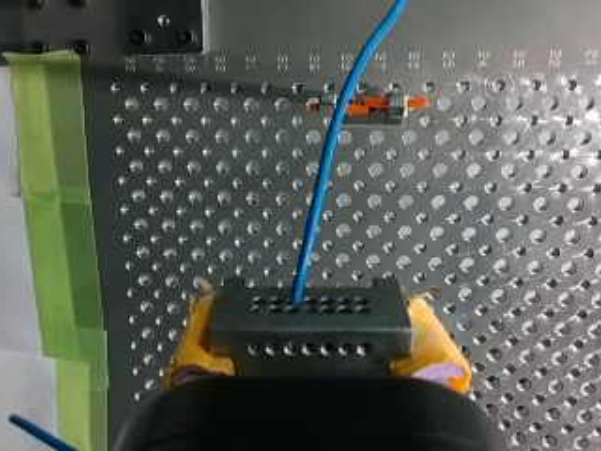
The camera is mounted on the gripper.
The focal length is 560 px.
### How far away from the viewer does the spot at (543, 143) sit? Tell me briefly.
The range from the camera to the spot at (543, 143) is 341 millimetres.

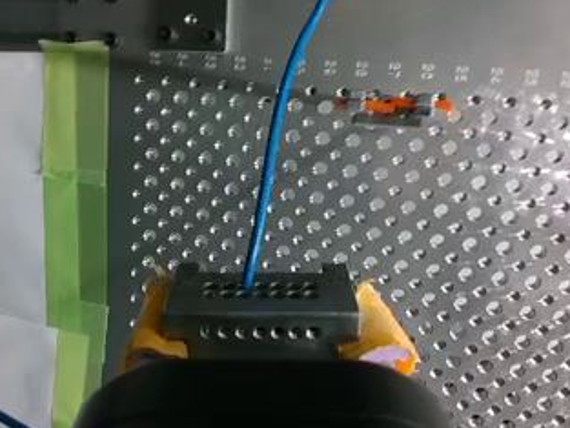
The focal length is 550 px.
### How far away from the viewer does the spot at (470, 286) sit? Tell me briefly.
The range from the camera to the spot at (470, 286) is 365 millimetres.

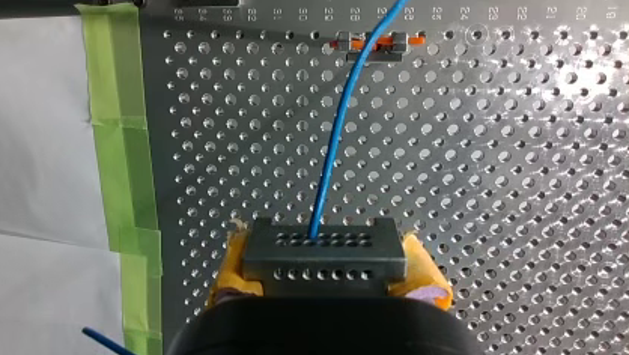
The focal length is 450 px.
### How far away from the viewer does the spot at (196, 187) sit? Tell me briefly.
The range from the camera to the spot at (196, 187) is 399 millimetres.

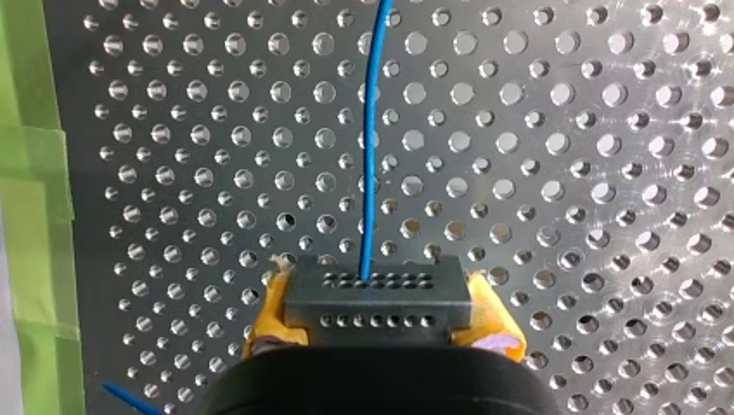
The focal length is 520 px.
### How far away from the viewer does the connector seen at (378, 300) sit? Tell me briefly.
The range from the camera to the connector seen at (378, 300) is 113 millimetres.

